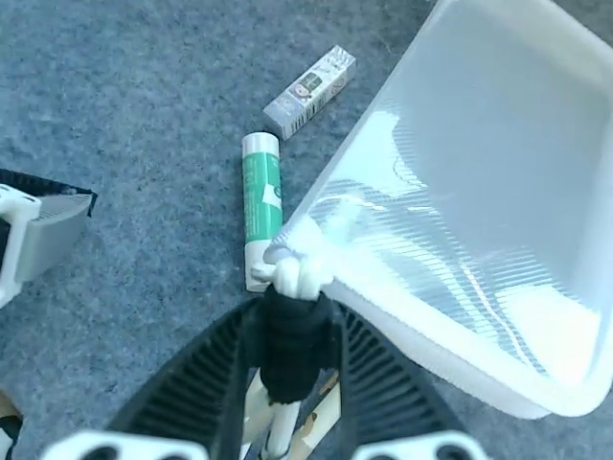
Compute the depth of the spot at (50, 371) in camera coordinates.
8.2 inches

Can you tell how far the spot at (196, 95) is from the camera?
10.3 inches

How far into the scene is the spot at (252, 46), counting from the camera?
10.7 inches

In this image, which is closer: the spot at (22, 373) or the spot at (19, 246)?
the spot at (19, 246)

